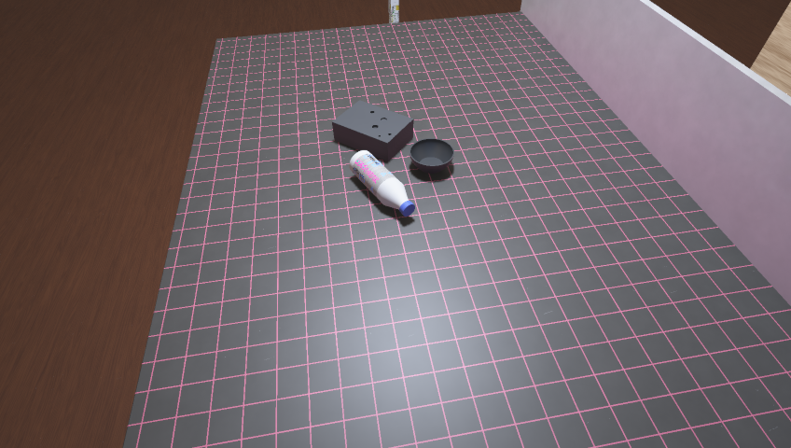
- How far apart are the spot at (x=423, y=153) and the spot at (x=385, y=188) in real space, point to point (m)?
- 0.189 metres
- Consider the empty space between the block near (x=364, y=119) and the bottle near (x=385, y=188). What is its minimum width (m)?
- 0.035 metres
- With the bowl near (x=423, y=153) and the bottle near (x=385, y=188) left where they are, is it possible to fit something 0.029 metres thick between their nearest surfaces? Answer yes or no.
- Yes
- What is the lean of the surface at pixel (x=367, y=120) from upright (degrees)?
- 90 deg
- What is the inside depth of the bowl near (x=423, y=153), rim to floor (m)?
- 0.038 metres
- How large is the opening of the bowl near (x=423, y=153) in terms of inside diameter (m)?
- 0.096 metres
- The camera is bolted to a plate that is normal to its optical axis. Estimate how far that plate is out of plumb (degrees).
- 47 deg
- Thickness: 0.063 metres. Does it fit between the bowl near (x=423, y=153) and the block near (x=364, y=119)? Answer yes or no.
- No
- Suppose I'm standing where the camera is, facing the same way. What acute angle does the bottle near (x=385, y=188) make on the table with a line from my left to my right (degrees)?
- 56 deg
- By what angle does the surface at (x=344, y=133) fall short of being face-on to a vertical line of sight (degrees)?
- 90 deg
